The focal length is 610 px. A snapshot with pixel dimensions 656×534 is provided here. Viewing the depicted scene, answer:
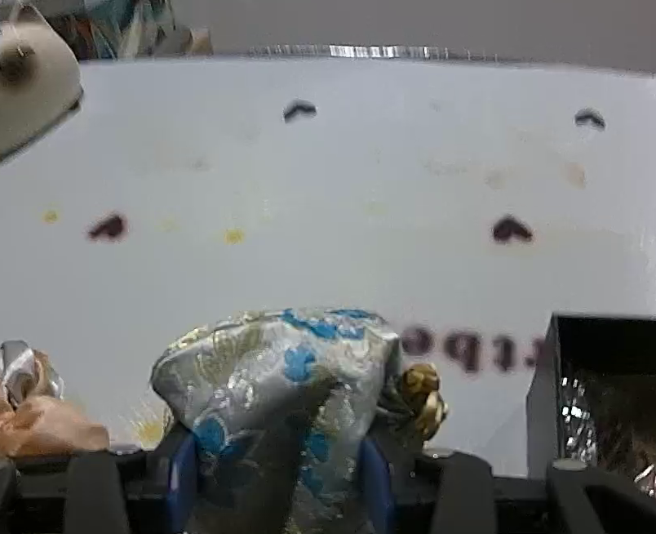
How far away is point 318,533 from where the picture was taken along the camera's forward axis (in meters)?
0.12

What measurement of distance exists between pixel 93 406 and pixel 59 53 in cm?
40.2

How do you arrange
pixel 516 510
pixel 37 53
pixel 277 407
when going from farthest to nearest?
pixel 37 53
pixel 277 407
pixel 516 510

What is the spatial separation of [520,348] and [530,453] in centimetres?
7.4

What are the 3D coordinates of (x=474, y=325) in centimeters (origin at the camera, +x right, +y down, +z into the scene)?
(8.8, 3.4, 35.4)

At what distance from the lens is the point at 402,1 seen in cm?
114.1

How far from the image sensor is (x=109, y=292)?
398mm

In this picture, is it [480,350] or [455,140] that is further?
[455,140]

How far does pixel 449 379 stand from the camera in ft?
1.08

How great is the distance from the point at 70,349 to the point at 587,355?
306mm

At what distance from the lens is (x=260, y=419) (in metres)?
0.12

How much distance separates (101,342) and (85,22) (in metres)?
0.81

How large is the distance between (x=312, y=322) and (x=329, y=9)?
1184 millimetres

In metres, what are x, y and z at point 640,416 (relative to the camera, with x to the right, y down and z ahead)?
(0.168, 0.078, 0.287)

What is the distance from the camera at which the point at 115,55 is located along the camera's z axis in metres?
1.04

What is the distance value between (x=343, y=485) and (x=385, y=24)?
119.5 cm

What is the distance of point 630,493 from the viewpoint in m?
0.08

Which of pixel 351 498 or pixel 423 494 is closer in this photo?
pixel 423 494

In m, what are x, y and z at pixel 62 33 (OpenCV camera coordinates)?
(-0.474, -0.427, 0.965)

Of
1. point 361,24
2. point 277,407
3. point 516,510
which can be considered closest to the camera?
point 516,510

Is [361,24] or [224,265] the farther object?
[361,24]

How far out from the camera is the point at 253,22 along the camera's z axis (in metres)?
1.24

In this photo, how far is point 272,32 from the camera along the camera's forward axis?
1244 millimetres
